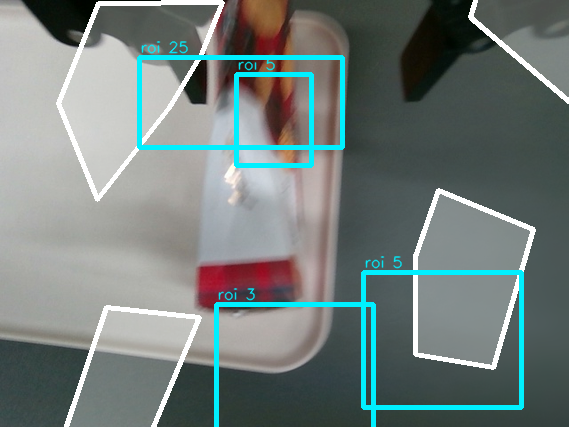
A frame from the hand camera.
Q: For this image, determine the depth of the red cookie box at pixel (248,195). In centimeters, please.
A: Approx. 13.5cm
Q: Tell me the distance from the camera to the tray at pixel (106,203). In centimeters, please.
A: Approx. 24.9cm
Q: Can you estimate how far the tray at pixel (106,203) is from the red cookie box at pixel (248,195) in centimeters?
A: Approx. 16.1cm
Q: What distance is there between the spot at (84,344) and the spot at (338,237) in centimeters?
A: Approx. 18.1cm
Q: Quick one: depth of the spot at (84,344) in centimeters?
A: Approx. 22.3cm
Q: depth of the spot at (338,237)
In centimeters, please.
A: Approx. 23.5cm
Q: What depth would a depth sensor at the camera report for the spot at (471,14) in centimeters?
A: Approx. 8.6cm
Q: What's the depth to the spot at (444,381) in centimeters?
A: Approx. 20.9cm
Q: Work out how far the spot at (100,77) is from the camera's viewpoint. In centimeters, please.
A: Approx. 27.5cm
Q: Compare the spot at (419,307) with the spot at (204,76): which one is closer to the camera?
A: The spot at (204,76)
